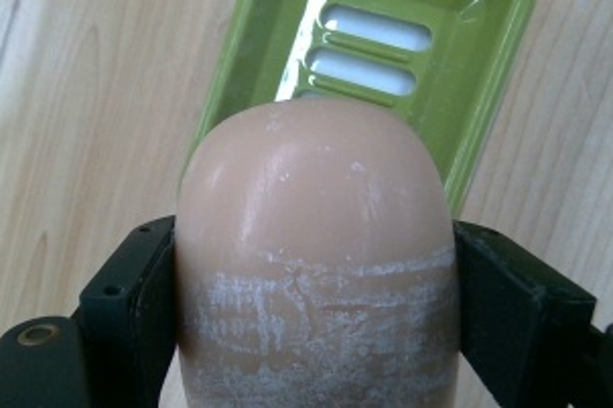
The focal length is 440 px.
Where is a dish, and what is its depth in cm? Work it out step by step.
Position in the image: (449, 61)
Edges: (226, 44), (496, 109)
Size in the image = √((496 − 226)² + (109 − 44)²) = 278 px
Actual size ≈ 9.5 cm
Depth = focal length × actual size / size in the image = 440 × 9.5 / 278 = 15.0 cm
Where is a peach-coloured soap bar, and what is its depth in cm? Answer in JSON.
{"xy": [315, 275], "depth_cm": 6.7}
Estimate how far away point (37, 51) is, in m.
0.20
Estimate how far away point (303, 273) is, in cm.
6.7
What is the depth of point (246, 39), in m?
0.16
